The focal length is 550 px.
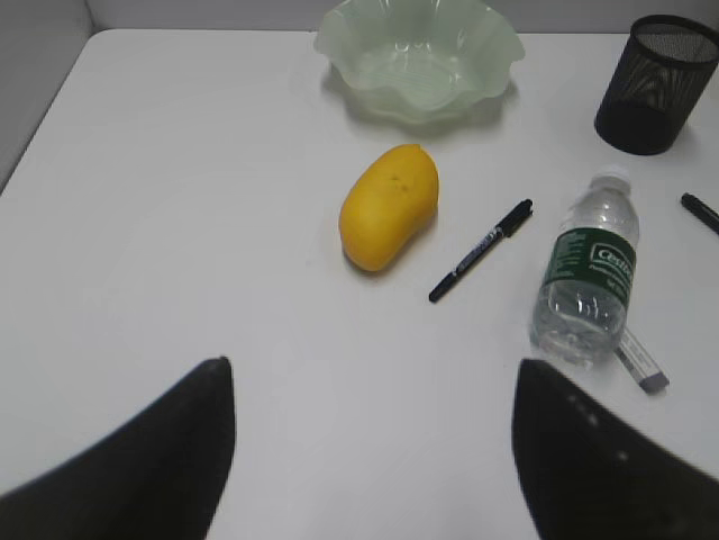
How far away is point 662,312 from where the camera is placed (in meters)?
0.43

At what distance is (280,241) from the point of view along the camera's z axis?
0.47 meters

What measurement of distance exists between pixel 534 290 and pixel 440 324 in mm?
84

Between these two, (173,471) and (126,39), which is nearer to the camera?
(173,471)

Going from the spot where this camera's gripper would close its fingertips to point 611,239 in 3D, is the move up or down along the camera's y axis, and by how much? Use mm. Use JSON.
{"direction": "up", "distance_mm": 43}

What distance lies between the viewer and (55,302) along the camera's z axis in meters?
0.42

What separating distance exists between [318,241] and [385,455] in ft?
0.61

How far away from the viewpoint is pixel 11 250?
1.497 feet

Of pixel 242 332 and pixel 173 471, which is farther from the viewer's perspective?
pixel 242 332

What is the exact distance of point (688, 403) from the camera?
38.5cm

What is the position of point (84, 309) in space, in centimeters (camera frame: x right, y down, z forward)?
(-20.8, 4.5, 42.2)

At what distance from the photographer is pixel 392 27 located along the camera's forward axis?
634 mm

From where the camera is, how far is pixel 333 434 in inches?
14.35

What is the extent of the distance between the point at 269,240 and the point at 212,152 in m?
0.13

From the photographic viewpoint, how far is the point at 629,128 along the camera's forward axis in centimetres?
53.7

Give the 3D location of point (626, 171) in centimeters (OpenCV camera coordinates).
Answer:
(25.5, -7.5, 53.3)

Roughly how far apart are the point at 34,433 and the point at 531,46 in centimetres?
63.6

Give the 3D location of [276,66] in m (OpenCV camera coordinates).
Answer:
(-0.095, -0.209, 0.635)

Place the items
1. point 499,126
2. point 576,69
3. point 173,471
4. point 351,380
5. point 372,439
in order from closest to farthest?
point 173,471, point 372,439, point 351,380, point 499,126, point 576,69

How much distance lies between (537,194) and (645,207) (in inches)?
3.76

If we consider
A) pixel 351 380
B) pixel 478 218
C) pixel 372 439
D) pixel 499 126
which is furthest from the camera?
pixel 499 126

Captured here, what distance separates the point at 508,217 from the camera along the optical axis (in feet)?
1.58

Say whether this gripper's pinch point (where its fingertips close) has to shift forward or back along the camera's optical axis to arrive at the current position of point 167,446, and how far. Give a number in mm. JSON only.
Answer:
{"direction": "back", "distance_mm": 34}

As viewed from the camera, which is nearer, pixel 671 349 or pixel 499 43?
pixel 671 349

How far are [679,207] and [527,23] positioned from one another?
0.30 metres

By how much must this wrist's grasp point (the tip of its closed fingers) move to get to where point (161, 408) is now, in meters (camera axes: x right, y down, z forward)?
(-0.036, -0.009, -0.026)

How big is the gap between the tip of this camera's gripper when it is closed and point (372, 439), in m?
0.26
